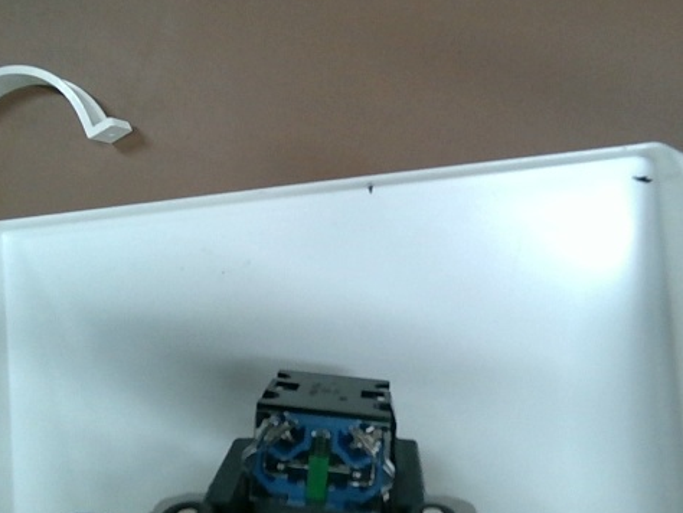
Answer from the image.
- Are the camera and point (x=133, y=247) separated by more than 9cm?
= Yes
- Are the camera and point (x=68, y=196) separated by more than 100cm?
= No
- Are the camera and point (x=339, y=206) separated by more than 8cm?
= Yes
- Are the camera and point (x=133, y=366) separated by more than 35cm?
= No
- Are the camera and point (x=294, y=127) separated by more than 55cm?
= No
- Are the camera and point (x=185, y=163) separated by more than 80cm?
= No
